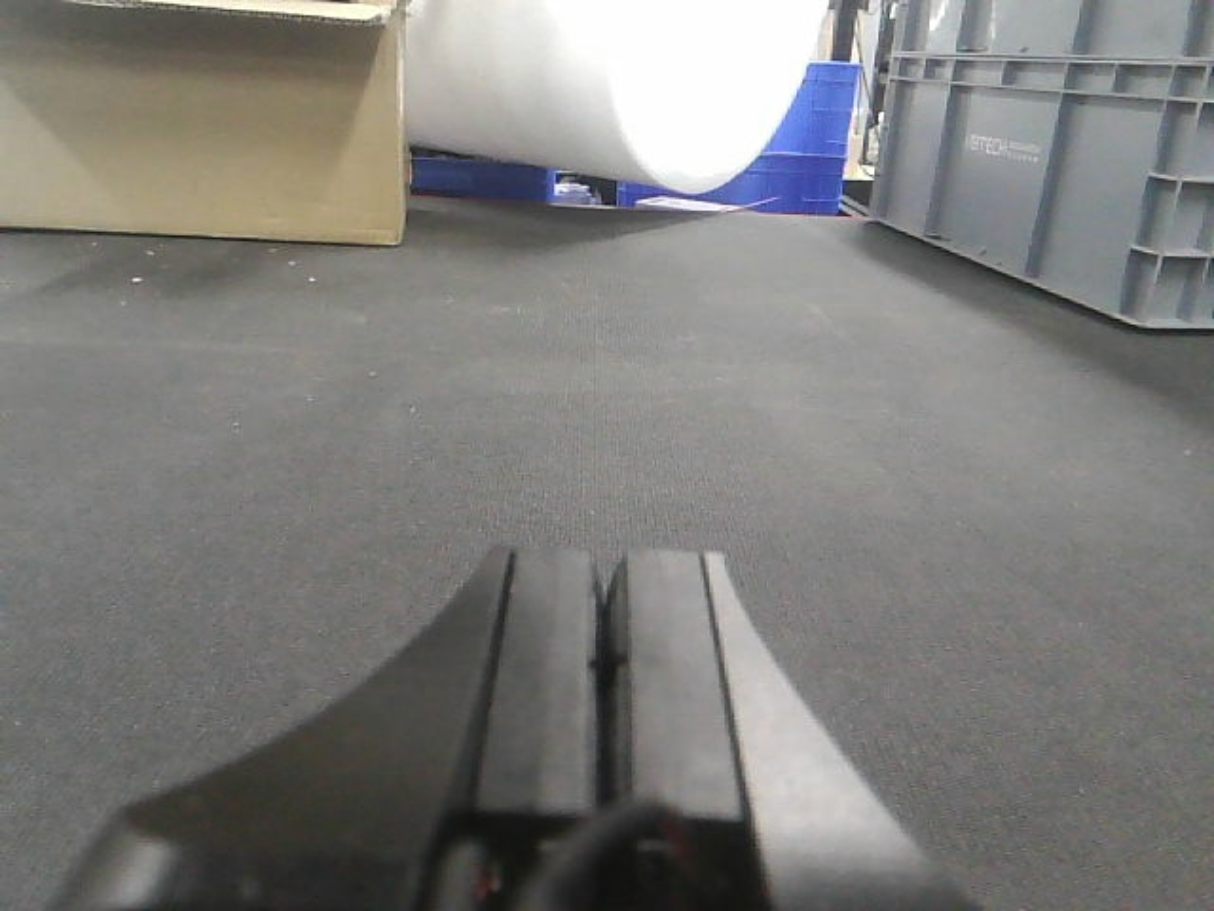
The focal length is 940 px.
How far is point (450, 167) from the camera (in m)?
1.361
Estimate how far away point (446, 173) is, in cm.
136.4
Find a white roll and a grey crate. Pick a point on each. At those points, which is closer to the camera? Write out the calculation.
White roll: pixel (668, 93), depth ≈ 109.8 cm
Grey crate: pixel (1059, 171), depth ≈ 92.1 cm
Depths: 92.1 < 109.8
Closer to the camera: grey crate
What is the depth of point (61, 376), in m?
0.590
